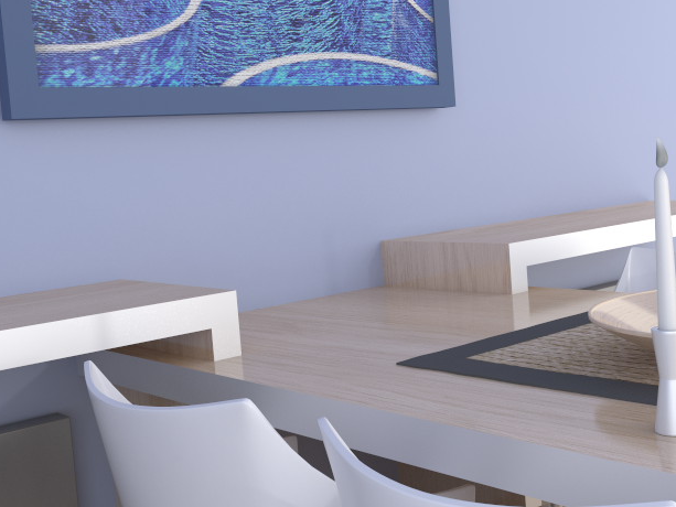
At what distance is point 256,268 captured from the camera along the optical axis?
241 centimetres

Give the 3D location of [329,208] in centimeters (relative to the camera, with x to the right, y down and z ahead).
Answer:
(-2, -12, 255)

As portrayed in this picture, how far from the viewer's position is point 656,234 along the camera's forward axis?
1118 millimetres

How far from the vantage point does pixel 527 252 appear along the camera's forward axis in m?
2.35

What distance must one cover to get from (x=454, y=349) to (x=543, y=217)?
1.44 metres

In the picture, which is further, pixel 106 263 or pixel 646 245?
pixel 646 245

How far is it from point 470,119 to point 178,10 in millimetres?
1028

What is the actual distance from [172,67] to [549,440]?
1349 millimetres

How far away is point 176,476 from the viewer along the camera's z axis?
1253mm

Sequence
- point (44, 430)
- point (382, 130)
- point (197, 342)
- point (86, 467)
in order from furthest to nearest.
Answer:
point (382, 130) > point (86, 467) > point (44, 430) > point (197, 342)

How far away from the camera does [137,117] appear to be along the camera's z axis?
7.21 ft

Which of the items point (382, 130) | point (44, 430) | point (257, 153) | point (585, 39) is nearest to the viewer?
point (44, 430)

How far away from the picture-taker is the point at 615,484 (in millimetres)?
1058

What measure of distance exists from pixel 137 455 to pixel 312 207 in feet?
4.23

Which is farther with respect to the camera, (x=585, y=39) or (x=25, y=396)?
(x=585, y=39)

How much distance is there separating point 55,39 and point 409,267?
1065 mm

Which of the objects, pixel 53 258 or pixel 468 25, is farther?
pixel 468 25

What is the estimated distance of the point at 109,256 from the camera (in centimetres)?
217

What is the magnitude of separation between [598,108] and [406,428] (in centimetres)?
222

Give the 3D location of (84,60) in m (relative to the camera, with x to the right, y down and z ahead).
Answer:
(-0.52, -0.40, 2.04)

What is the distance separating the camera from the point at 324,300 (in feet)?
8.10

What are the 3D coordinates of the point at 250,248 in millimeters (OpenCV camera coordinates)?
(-211, -12, 2397)

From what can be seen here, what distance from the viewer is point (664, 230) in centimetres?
111
